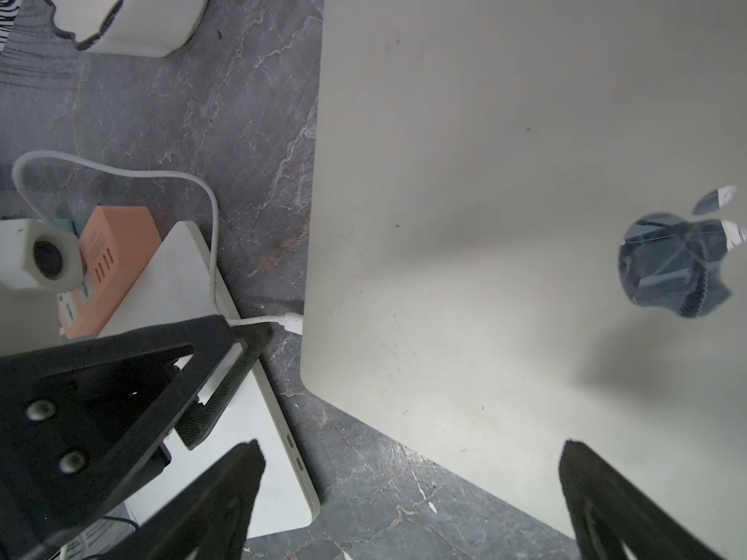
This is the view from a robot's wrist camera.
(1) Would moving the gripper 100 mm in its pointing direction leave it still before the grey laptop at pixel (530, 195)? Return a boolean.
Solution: False
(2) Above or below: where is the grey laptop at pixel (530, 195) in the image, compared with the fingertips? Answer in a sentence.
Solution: The grey laptop at pixel (530, 195) appears above the fingertips in the image.
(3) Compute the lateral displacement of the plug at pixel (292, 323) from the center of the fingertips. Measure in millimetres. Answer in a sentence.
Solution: To be in line with the plug at pixel (292, 323), the fingertips should slide 71 mm left.
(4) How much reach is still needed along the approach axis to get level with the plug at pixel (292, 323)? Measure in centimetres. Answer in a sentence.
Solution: Looking down the gripper's axis, the fingertips are behind the plug at pixel (292, 323) by 9.0 cm.
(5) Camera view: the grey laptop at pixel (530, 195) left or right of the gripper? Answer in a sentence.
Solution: Measured against the claw, the grey laptop at pixel (530, 195) lies right.
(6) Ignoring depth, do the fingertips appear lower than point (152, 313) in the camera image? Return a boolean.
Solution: True.
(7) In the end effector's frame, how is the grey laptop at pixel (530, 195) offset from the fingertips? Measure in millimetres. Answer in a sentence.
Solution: The gripper should go 42 mm right, 62 mm up and 52 mm forward.
